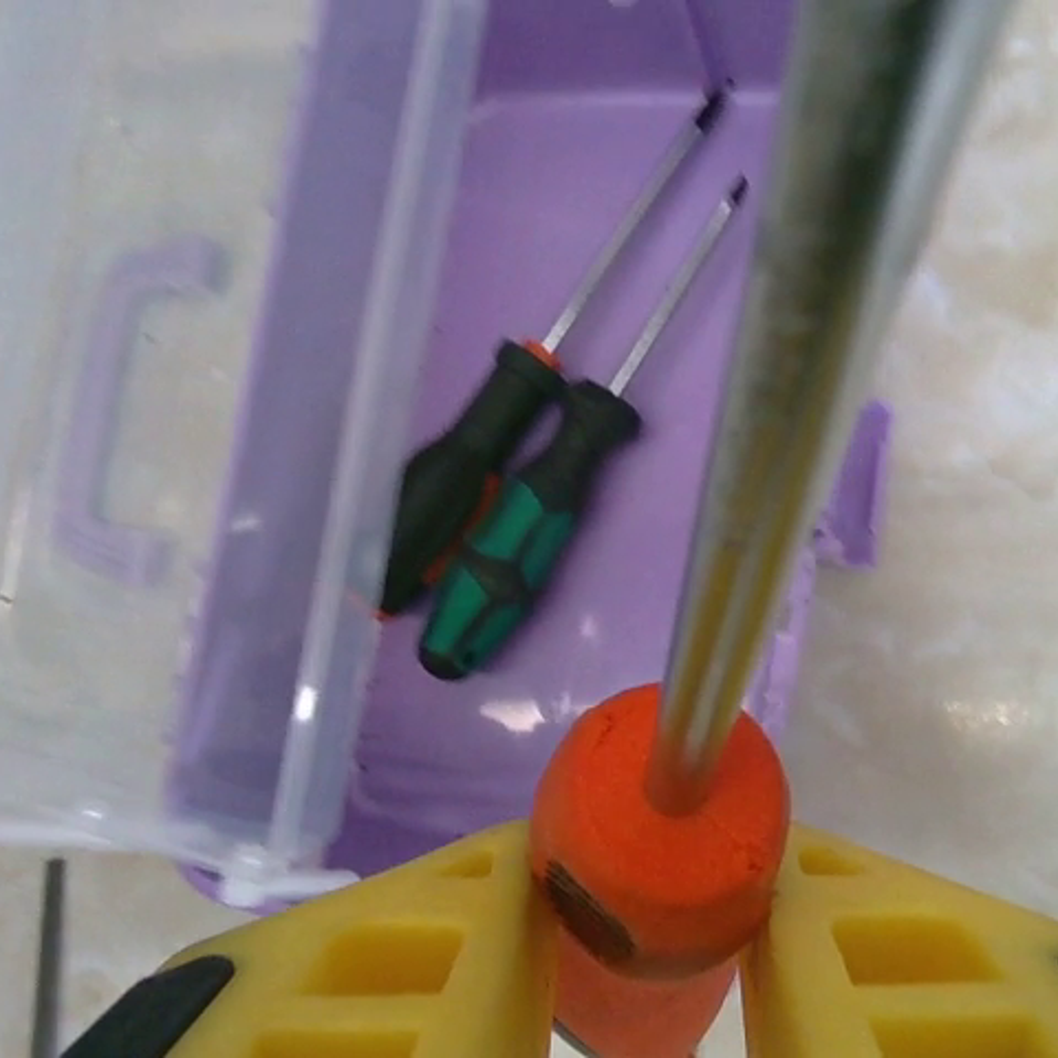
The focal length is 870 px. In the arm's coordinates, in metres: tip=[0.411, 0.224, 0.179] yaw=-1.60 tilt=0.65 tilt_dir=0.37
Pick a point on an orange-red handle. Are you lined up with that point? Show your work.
Orange-red handle: at (657, 827)
Going straight down, the gripper lands at: (645, 865)
Offset right in the picture ≈ 0.008 m
Offset up in the picture ≈ 0.008 m
Picture right, in the arm's axes = (cos(yaw), sin(yaw)) = (cos(-1.60), sin(-1.60)) = (-0.029, -1.000)
Picture up, in the arm's axes = (-sin(yaw), cos(yaw)) = (1.000, -0.029)
Move = offset right * picture right + offset up * picture up = 0.008 * (-0.029, -1.000) + 0.008 * (1.000, -0.029) = (0.008, -0.008) m
Goal = tip + move = (0.411, 0.224) + (0.008, -0.008) = (0.419, 0.216) m
Distance to move = sqrt(0.008^2 + (-0.008)^2) = 0.011 m
Lined up (within 0.02 m)? 0.011 < 0.02, so yes
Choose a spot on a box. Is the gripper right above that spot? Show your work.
Box: at (596, 221)
Going straight down, the gripper lands at: (645, 865)
Offset right in the picture ≈ -0.062 m
Offset up in the picture ≈ 0.167 m
Picture right, in the arm's axes = (cos(yaw), sin(yaw)) = (cos(-1.60), sin(-1.60)) = (-0.029, -1.000)
Picture up, in the arm's axes = (-sin(yaw), cos(yaw)) = (1.000, -0.029)
Move = offset right * picture right + offset up * picture up = -0.062 * (-0.029, -1.000) + 0.167 * (1.000, -0.029) = (0.169, 0.057) m
Goal = tip + move = (0.411, 0.224) + (0.169, 0.057) = (0.580, 0.281) m
Distance to move = sqrt(0.169^2 + 0.057^2) = 0.178 m
Lined up (within 0.02 m)? 0.178 >= 0.02, so no
